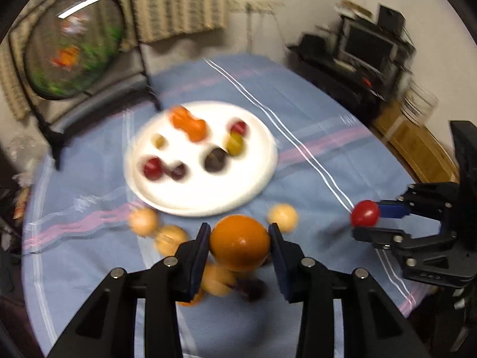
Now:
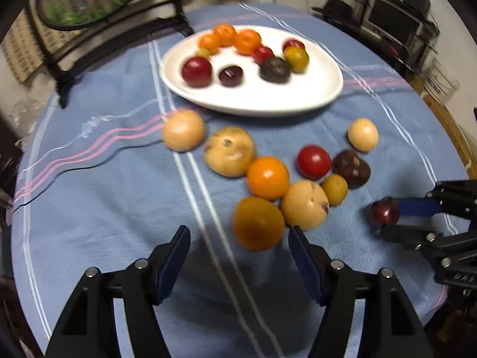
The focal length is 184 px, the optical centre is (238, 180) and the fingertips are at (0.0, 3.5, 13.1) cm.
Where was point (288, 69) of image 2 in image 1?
[224, 161]
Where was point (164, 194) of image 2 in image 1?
[134, 265]
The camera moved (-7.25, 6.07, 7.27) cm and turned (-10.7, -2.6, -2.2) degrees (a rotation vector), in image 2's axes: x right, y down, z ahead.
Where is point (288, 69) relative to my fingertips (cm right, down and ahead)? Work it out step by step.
In image 1: (224, 161)
Lens distortion: too large to triangulate
Depth by eye ≈ 20.0 cm
Right of the camera ≈ 6.5 cm
Down from the camera ≈ -14.4 cm
From the fingertips = (right, down, depth) - fingertips = (6.5, -14.4, 20.0) - (0.0, 3.5, 13.1) = (6.5, -17.9, 6.9) cm
Between the fingers? no
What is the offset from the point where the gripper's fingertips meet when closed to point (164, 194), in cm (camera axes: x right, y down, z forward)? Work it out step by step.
In image 1: (134, 265)
Lens distortion: too large to triangulate
Depth by eye ≈ 15.9 cm
Right of the camera ≈ -6.8 cm
Down from the camera ≈ 1.3 cm
From the fingertips = (right, down, depth) - fingertips = (-6.8, 1.3, 15.9) - (0.0, 3.5, 13.1) = (-6.8, -2.2, 2.8) cm
Between the fingers? no
